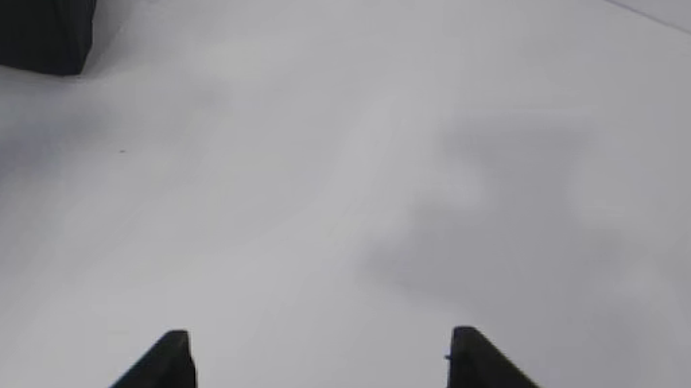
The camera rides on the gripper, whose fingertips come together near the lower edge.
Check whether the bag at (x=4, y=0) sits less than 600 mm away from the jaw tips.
yes
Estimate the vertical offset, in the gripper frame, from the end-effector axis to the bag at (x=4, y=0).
up: 33 mm
